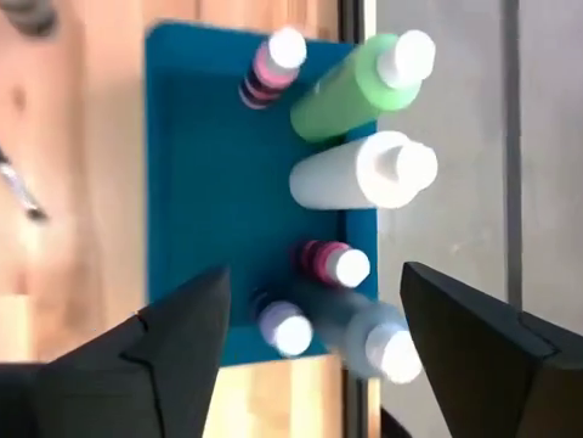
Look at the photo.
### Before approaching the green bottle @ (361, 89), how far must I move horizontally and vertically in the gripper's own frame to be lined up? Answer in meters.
0.036 meters to the right and 0.042 meters up

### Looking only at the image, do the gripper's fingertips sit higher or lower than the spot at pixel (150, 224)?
lower

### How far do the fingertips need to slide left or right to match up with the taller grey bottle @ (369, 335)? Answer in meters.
0.037 meters to the right

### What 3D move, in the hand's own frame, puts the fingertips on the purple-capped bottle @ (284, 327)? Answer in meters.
0.013 meters to the left, 0.112 meters down and 0.133 meters forward

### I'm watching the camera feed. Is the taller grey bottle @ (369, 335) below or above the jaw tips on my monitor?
below

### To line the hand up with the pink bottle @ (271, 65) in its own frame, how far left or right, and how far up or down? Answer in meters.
0.023 meters to the left and 0.057 meters up

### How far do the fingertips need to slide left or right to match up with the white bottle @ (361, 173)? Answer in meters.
0.035 meters to the right

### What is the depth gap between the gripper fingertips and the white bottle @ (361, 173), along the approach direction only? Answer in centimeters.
15.0 centimeters

